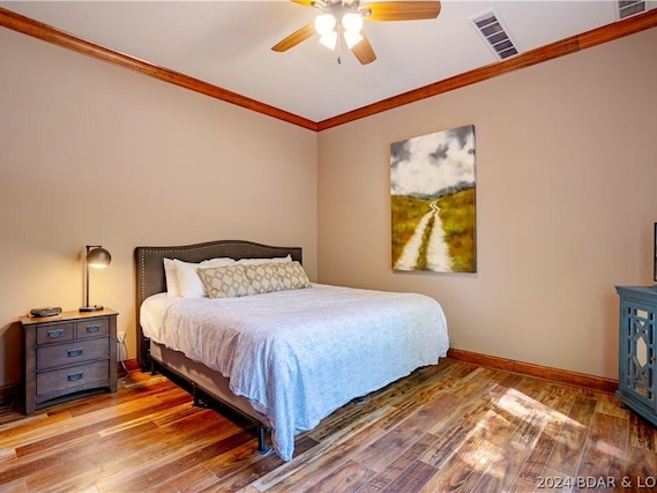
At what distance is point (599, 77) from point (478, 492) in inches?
126

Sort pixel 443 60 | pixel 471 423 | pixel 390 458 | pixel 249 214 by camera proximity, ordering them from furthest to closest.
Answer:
pixel 249 214 → pixel 443 60 → pixel 471 423 → pixel 390 458

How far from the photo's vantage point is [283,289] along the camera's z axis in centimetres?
379

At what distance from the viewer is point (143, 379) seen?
10.8 feet

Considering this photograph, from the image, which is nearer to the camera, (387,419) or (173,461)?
(173,461)

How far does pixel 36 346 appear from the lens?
8.70 feet

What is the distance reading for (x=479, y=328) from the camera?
3532 millimetres

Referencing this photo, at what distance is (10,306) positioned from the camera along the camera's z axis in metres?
2.86

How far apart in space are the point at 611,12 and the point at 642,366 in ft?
8.44

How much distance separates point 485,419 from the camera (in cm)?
240

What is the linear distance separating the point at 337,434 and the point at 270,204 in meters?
3.03

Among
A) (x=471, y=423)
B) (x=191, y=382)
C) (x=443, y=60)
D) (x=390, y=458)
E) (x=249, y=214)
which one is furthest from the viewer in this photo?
(x=249, y=214)

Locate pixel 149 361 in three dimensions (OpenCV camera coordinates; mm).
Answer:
(-1698, 1099, 3462)

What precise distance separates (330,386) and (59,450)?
1.63 meters

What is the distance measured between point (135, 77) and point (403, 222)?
3085mm

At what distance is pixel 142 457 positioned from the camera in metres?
2.06

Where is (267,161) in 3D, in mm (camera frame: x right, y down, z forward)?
(-774, -1093, 4575)

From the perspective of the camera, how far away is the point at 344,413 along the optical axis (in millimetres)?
2554

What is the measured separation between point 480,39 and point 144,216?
3.45 m

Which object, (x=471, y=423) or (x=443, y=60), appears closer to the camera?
(x=471, y=423)

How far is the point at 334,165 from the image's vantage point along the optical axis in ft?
16.2

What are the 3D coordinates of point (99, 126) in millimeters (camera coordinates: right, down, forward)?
(-2042, -1078, 3278)

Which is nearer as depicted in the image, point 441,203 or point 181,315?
point 181,315
